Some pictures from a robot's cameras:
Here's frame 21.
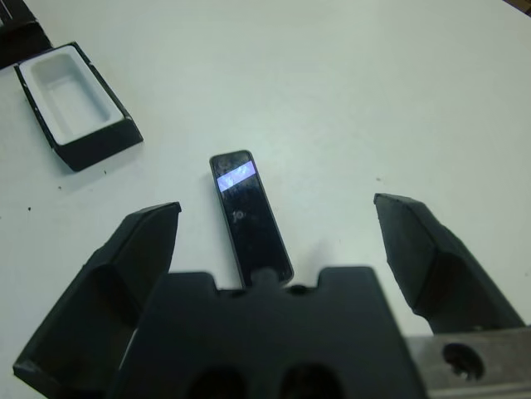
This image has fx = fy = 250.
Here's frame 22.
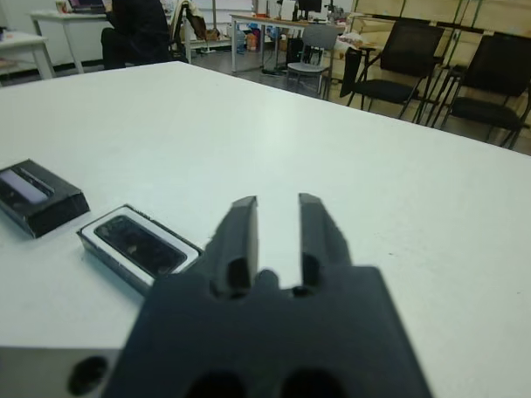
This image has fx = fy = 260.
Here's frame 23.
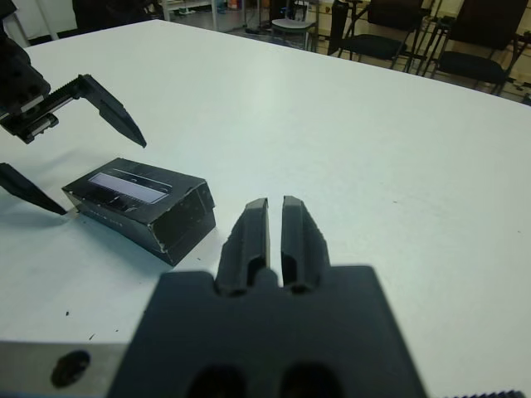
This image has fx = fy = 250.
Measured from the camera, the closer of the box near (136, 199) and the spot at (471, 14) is the box near (136, 199).
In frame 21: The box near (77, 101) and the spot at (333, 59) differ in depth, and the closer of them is the box near (77, 101).
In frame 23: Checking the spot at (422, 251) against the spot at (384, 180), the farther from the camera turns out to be the spot at (384, 180).
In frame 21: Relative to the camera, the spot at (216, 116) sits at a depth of 20.0 centimeters.
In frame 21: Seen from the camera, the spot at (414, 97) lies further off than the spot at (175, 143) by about 4.5 centimeters.
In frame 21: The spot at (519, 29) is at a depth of 31.7 centimeters.
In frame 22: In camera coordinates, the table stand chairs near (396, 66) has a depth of 254.2 centimeters.
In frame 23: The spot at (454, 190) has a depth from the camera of 26.7 centimeters.
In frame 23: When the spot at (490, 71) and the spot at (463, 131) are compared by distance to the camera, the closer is the spot at (463, 131).
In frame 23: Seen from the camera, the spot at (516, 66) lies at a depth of 213.2 centimeters.
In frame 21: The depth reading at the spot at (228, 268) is 14.7 centimeters.
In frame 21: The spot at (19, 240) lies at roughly 14.3 centimeters from the camera.
